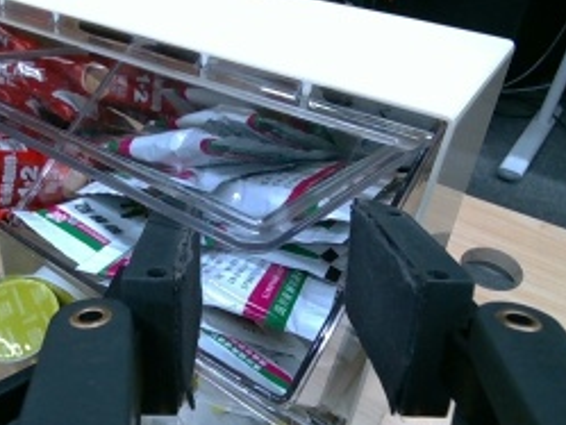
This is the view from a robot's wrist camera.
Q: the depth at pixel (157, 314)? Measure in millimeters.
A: 73mm
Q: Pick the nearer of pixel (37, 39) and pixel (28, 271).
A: pixel (37, 39)
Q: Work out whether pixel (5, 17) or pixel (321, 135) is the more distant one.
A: pixel (5, 17)
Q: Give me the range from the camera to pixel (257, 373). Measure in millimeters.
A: 144mm
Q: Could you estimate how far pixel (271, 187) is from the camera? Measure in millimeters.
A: 171mm
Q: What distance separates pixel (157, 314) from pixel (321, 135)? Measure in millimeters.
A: 135mm
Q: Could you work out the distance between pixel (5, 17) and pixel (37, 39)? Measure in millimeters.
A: 20mm
